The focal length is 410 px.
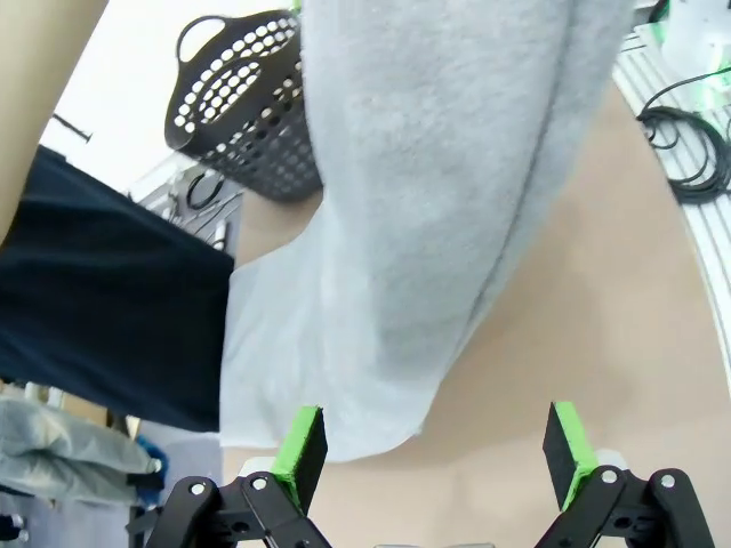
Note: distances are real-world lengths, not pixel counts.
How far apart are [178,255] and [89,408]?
2.08 meters

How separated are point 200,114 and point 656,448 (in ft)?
2.30

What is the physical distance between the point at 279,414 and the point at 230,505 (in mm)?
409

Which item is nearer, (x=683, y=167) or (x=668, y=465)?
(x=668, y=465)

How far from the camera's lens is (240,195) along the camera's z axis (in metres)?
2.14

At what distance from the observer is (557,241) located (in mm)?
392

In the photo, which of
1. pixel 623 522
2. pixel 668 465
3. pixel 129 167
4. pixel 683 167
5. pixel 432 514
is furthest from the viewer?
pixel 129 167

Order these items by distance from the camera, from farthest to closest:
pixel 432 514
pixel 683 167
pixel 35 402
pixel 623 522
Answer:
pixel 35 402, pixel 683 167, pixel 432 514, pixel 623 522

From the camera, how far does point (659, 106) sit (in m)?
0.49

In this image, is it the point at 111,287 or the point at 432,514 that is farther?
the point at 111,287

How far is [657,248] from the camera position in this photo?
336 mm

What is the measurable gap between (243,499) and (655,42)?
2.939ft

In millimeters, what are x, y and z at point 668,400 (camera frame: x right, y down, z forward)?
(272, 108, 287)

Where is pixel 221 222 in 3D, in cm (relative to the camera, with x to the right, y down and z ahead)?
(-78.2, -31.4, 215.5)

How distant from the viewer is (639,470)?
0.915 feet

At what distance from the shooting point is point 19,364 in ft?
1.19

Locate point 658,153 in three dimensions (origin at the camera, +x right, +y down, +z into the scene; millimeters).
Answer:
(427, -183, 472)

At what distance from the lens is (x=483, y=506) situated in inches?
13.17

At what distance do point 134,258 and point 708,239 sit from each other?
30.62 inches

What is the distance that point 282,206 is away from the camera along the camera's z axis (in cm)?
60.4

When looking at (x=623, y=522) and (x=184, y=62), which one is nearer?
(x=623, y=522)

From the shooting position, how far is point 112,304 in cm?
45.4
